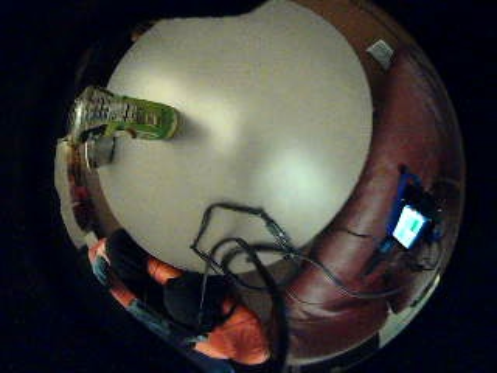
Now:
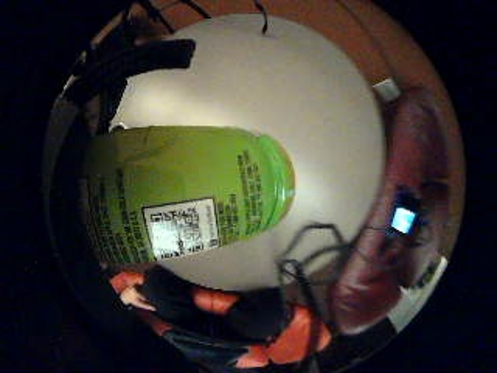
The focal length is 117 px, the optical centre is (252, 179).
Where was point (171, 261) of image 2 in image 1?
[125, 223]
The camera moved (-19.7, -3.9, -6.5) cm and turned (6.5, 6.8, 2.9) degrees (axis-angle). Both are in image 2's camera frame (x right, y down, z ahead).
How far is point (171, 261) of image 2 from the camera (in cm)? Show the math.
Same point in image 1: (125, 223)
Lens distortion: too large to triangulate
Estimated depth ≈ 22.6 cm
